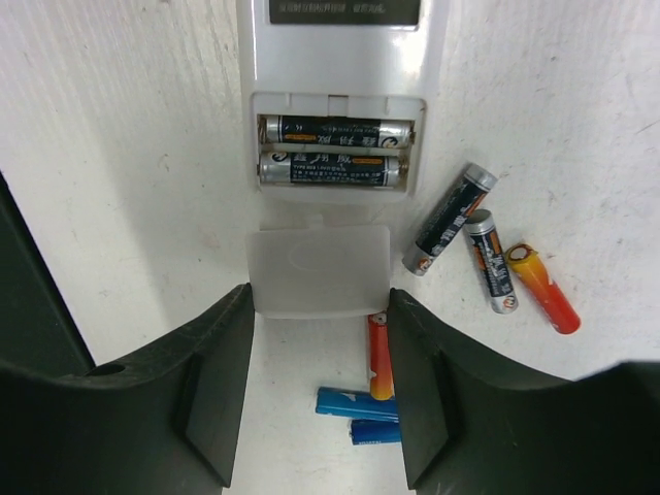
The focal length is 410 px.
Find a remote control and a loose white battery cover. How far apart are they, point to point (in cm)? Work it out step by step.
Remote control: pixel (341, 61), depth ≈ 10.4 cm
Loose white battery cover: pixel (320, 270), depth ≈ 15.6 cm
Difference in the image plane ≈ 5.7 cm
Depth difference = 15.6 − 10.4 = 5.2 cm
Total distance = √(difference in the image plane² + depth difference²) = √(5.7² + 5.2²) = 7.7 cm
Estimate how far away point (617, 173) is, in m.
0.136
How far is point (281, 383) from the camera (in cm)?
18.7
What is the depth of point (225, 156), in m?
0.135
